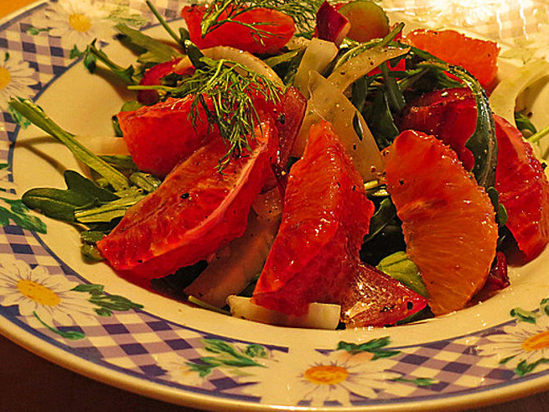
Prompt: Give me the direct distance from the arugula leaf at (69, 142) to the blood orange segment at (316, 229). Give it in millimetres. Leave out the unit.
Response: 106

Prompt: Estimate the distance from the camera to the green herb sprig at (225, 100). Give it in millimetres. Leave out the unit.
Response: 328

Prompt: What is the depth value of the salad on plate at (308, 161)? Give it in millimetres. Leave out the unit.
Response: 320

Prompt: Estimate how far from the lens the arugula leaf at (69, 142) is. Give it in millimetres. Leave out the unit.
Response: 356

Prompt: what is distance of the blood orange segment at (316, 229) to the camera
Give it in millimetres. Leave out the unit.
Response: 300

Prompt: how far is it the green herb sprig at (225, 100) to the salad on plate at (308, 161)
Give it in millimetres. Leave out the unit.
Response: 34

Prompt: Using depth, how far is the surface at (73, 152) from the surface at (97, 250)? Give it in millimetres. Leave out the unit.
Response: 56

